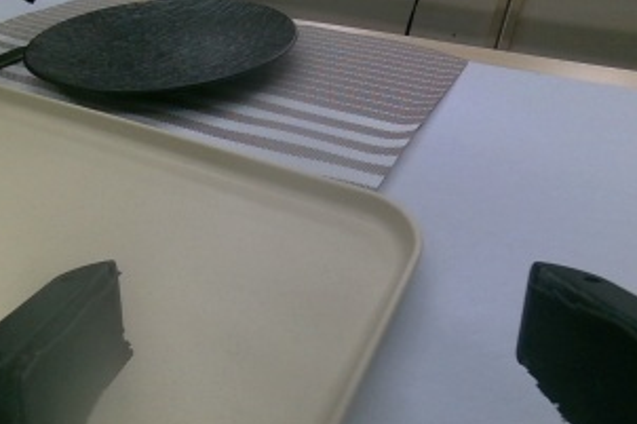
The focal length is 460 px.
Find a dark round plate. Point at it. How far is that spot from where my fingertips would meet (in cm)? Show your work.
Where the fingertips would meet: pixel (313, 277), depth ≈ 11.2 cm
Dark round plate: pixel (184, 43), depth ≈ 38.0 cm
Ahead = object depth - fingertip depth = 38.0 - 11.2 = 26.8 cm
Right of the fingertips ≈ -8.6 cm
Down from the fingertips ≈ -17.9 cm
Distance = √(ahead² + right² + down²) = √(26.8² + (-8.6)² + (-17.9)²) = 33.4 cm
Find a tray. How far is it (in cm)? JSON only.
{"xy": [1, 186], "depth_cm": 24.1}
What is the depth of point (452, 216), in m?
0.219
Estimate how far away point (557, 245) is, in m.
0.203
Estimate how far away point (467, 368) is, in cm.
16.0
